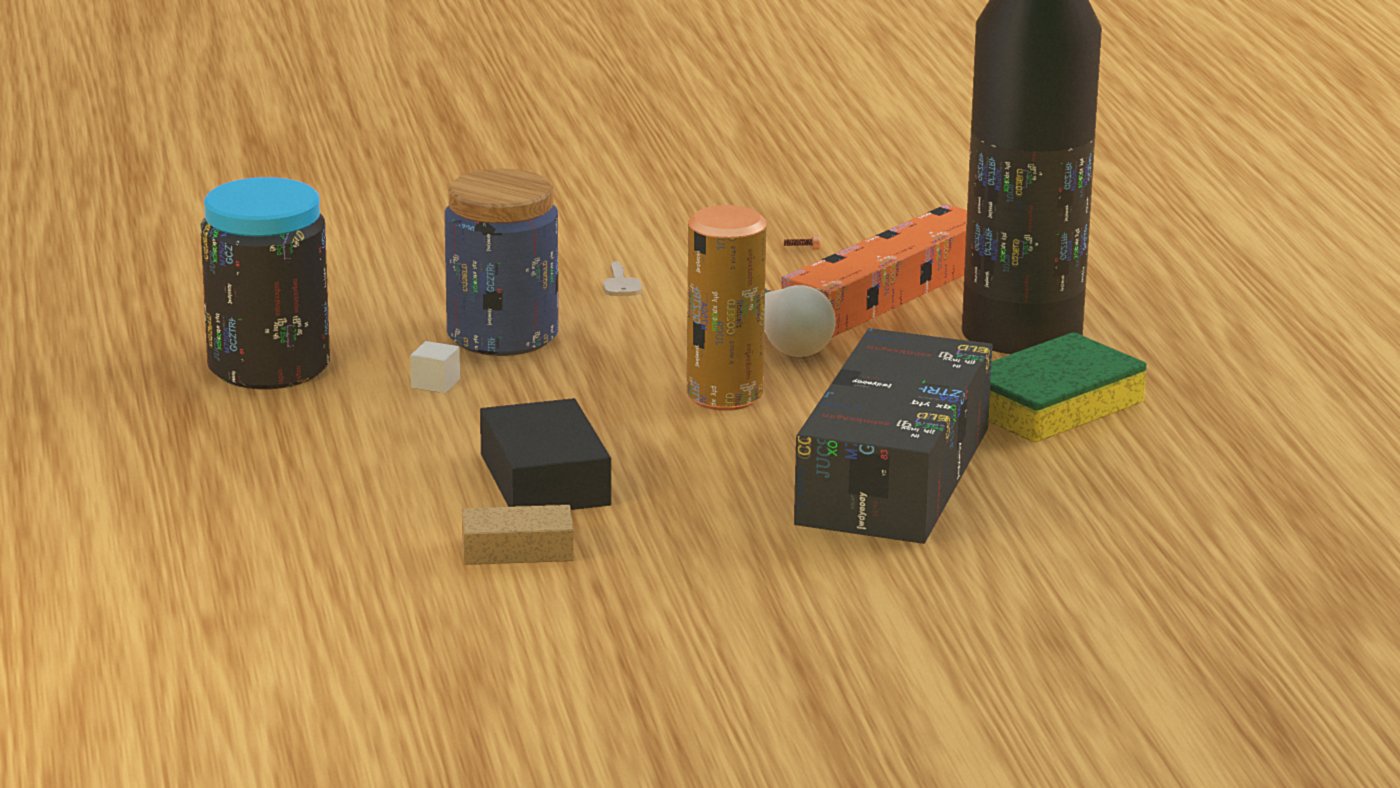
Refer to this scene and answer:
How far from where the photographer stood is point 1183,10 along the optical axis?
320.1 centimetres

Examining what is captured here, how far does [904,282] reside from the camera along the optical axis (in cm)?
253.5

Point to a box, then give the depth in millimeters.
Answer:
(546,455), 2213 millimeters

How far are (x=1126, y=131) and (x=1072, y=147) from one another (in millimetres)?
505

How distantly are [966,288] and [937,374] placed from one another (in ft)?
0.72

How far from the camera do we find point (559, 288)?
2.56m

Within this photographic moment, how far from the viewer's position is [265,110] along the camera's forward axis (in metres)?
2.92

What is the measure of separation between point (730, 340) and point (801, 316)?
0.319 ft

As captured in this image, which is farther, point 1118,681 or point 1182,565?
point 1182,565

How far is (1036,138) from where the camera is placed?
2.39 m

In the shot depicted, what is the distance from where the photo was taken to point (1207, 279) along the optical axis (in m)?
2.59

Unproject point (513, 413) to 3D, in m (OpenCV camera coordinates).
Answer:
(-0.123, 0.013, 2.272)

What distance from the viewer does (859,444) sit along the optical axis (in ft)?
7.11

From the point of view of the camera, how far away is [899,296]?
99.79 inches

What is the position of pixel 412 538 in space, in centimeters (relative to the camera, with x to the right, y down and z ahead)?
(-18.2, 9.2, 218.0)

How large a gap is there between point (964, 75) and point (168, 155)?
2.312ft

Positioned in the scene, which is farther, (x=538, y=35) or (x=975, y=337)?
(x=538, y=35)

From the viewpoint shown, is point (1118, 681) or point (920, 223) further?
point (920, 223)
